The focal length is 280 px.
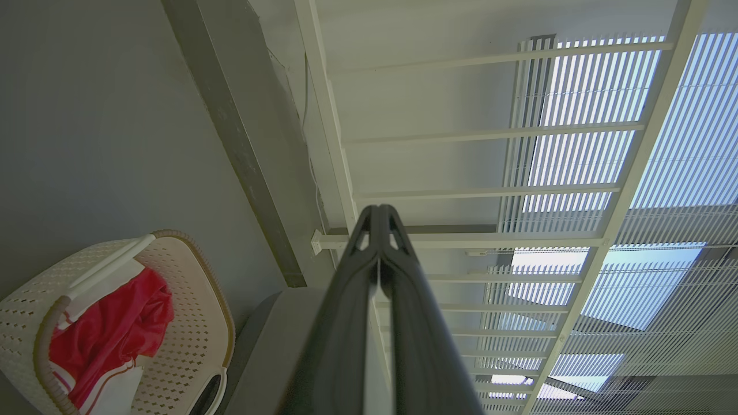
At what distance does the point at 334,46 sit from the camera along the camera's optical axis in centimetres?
86.0

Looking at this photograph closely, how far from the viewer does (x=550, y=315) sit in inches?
47.41

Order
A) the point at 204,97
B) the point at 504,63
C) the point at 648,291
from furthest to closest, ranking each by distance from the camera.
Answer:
the point at 648,291 > the point at 504,63 > the point at 204,97

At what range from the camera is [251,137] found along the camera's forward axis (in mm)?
705

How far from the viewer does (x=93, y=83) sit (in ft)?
1.351

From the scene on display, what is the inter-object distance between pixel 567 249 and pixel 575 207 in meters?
0.188

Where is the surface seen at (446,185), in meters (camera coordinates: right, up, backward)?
(0.322, 0.054, -1.154)

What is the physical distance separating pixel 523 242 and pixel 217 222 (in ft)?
3.086

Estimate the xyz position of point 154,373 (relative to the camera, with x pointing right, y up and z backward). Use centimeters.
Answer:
(-35.6, -29.1, -45.2)

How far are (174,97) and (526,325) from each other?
1.541 m

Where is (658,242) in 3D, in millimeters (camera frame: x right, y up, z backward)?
(1148, -171, -1058)

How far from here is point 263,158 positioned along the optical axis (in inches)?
29.66

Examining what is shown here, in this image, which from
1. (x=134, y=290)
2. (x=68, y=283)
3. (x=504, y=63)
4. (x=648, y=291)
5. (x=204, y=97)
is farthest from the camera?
(x=648, y=291)

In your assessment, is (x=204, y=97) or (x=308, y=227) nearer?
(x=204, y=97)

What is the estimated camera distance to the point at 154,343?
399 millimetres

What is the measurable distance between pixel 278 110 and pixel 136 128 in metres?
0.415

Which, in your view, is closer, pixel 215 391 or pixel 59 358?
pixel 59 358

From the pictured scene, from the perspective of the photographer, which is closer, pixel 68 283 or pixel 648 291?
pixel 68 283

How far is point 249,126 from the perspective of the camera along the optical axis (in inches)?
27.43

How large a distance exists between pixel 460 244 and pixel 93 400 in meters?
0.942

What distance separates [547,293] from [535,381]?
583mm

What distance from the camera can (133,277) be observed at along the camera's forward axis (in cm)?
39.2

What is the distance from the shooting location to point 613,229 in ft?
2.845
